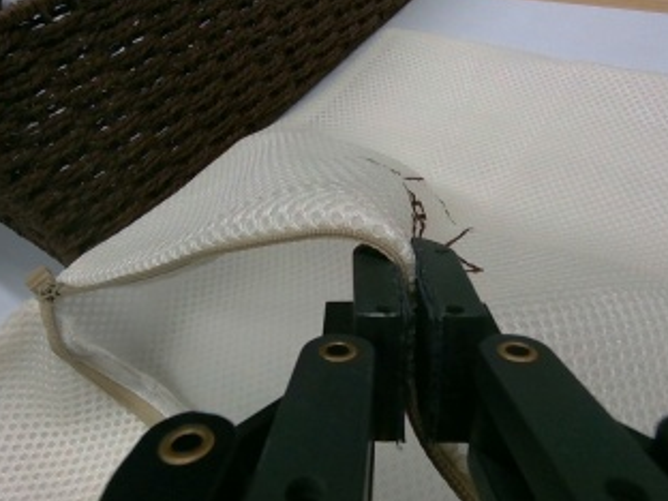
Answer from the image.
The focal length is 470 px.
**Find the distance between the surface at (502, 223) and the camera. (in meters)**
0.223 meters

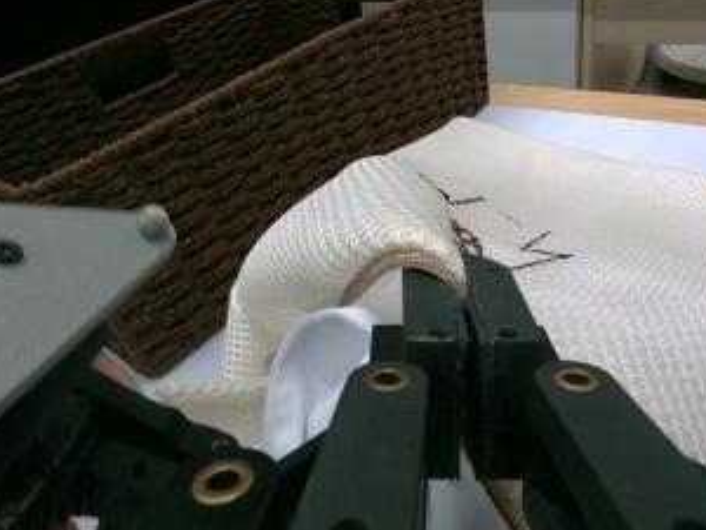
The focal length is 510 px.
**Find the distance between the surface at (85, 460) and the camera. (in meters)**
0.126 meters

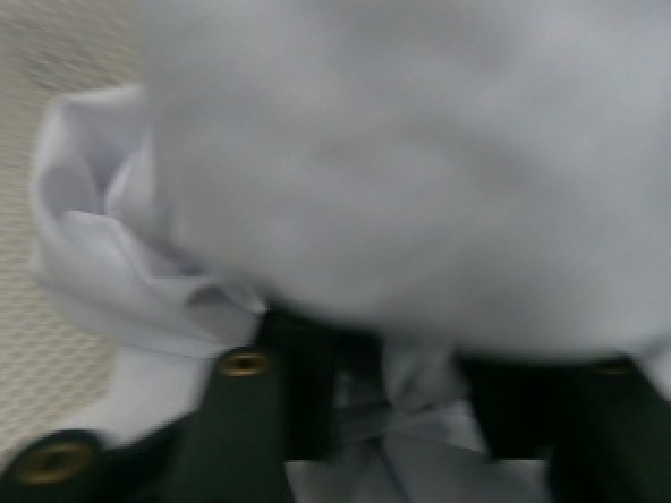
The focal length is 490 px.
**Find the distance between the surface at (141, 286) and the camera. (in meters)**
0.117 meters

